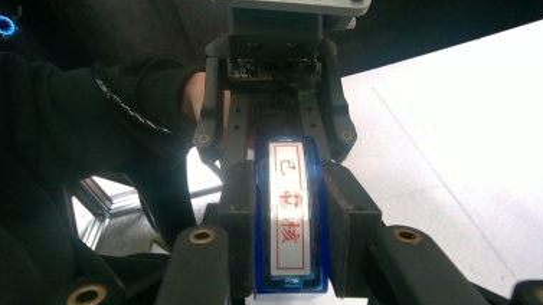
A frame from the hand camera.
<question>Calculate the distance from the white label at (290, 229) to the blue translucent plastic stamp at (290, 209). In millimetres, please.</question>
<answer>6 millimetres</answer>
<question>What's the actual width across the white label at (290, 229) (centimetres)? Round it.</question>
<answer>1 centimetre</answer>
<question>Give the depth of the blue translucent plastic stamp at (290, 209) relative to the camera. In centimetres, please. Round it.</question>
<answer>9 centimetres</answer>
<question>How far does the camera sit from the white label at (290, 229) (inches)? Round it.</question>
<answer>3 inches</answer>
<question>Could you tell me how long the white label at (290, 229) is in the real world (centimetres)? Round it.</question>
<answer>4 centimetres</answer>
